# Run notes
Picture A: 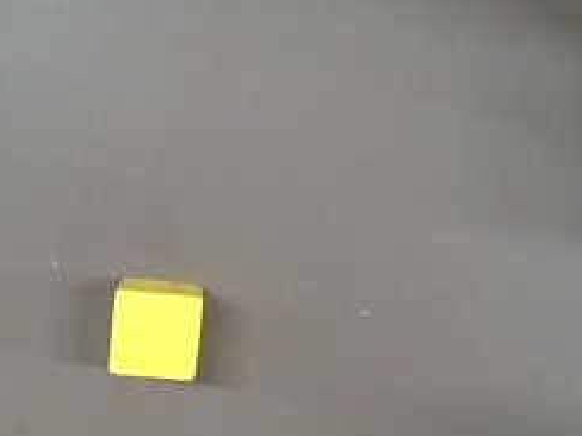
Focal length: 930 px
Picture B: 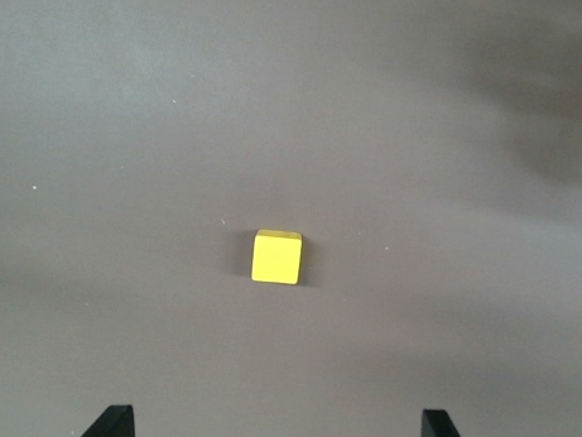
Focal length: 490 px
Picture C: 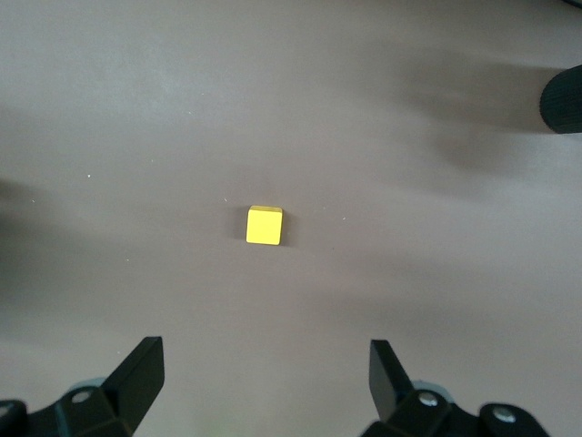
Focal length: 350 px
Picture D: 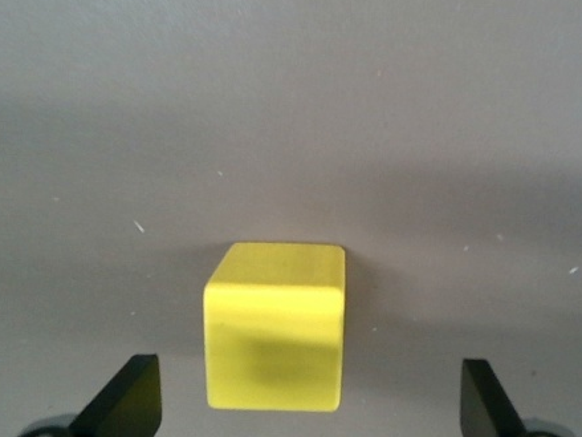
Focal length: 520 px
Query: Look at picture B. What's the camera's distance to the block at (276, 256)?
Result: about 524mm
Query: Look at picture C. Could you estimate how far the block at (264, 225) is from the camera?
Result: about 522mm
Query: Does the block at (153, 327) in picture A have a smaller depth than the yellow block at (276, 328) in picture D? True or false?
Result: false
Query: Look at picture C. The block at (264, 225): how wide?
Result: about 55mm
